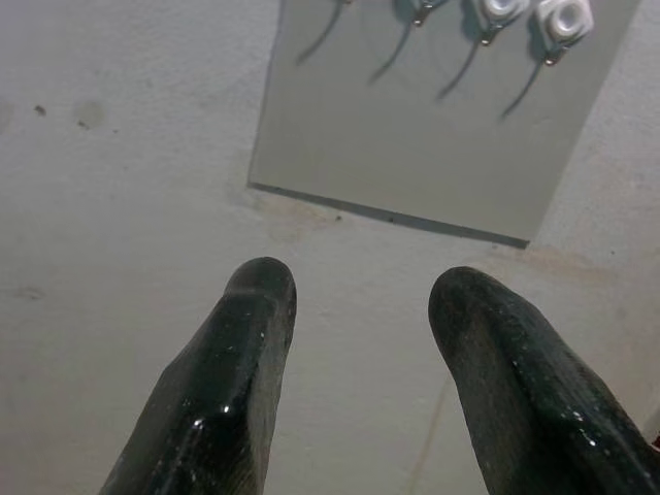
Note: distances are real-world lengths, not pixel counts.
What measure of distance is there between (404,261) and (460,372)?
0.343 m

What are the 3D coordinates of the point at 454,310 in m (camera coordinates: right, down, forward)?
(0.026, 0.014, 0.090)

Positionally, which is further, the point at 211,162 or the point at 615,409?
the point at 211,162

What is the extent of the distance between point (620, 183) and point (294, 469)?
1.639ft

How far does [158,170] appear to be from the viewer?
37.6 centimetres

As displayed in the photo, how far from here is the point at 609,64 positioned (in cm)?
36.8

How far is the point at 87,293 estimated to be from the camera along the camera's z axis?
1.368ft

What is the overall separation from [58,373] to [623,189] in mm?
625

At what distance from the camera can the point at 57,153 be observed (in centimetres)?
36.4

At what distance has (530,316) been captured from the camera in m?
0.075

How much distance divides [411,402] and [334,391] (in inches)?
3.82

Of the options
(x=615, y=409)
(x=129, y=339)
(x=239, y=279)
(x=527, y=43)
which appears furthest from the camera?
(x=129, y=339)

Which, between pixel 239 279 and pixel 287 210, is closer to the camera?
pixel 239 279

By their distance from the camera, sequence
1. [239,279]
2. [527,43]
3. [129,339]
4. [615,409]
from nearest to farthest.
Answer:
1. [615,409]
2. [239,279]
3. [527,43]
4. [129,339]

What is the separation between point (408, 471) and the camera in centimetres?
55.0

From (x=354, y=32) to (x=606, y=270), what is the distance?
1.198ft

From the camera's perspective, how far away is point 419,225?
1.358ft

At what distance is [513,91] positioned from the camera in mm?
369

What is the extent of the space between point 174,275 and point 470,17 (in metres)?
0.357

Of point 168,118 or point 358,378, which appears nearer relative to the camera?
point 168,118

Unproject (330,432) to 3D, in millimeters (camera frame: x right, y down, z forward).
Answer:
(-5, 227, 512)

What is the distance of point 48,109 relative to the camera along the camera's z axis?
1.149 feet

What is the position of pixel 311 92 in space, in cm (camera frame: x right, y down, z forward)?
(-2.0, -13.4, 35.8)
